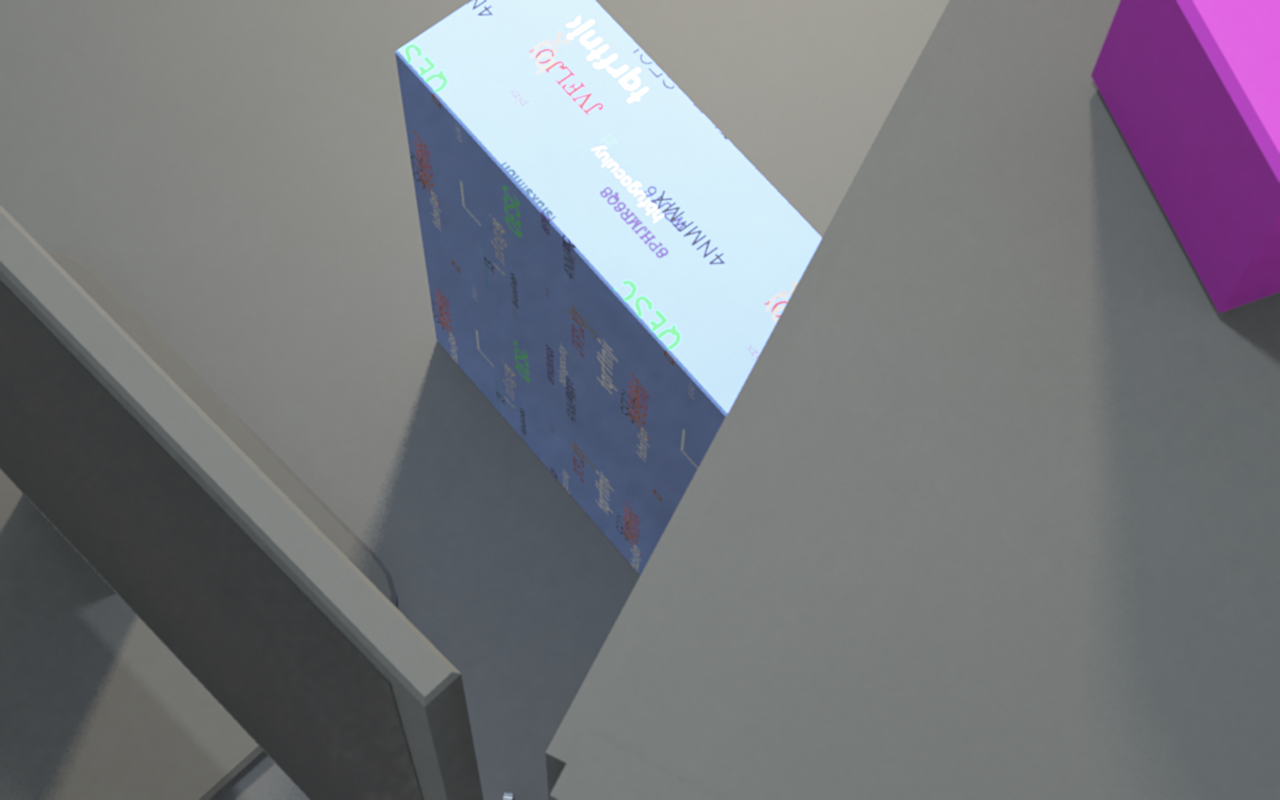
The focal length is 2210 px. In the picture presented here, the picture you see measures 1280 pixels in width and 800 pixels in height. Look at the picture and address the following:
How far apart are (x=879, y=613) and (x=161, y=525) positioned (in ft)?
0.622

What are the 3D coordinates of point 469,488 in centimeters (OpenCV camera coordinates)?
(-6.6, 3.4, 84.9)

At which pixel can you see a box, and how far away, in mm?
[591,249], 655 mm

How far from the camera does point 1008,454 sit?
33.6 centimetres

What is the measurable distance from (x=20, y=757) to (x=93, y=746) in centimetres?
2.6

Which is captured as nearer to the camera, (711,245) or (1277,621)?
(1277,621)

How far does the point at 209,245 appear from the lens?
88.9cm

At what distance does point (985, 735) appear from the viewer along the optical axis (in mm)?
319

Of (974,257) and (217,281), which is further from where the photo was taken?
(217,281)

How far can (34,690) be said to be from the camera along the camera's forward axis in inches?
31.63

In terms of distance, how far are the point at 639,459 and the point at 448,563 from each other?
130mm

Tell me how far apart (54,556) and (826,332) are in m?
0.545

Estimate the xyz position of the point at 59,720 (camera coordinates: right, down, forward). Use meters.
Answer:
(-0.210, 0.116, 0.799)

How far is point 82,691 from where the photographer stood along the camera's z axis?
0.804 metres

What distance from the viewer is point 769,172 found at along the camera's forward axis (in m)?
0.908

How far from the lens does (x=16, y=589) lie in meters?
0.819

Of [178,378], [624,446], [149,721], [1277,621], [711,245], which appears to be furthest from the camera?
[178,378]

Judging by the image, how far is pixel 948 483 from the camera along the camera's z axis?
334mm
